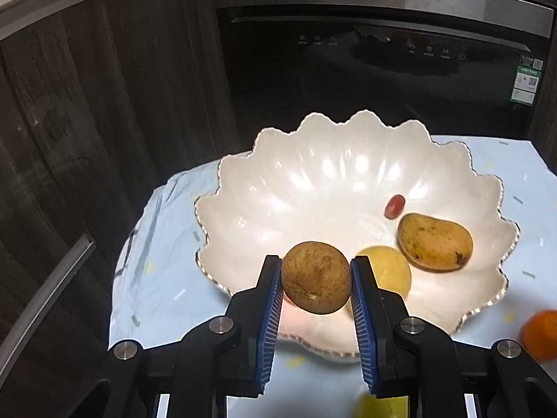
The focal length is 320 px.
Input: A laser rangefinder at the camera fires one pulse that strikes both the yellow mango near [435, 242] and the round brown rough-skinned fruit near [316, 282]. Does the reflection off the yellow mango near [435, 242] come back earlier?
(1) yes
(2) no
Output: (2)
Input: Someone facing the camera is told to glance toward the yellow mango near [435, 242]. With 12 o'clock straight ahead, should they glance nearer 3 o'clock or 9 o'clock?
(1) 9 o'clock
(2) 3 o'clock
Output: (1)
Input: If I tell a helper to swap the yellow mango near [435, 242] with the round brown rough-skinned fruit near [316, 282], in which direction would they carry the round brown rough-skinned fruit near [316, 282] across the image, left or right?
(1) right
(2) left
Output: (1)
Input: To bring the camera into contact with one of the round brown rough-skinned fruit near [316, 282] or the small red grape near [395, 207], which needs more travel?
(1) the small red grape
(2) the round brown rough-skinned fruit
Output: (1)
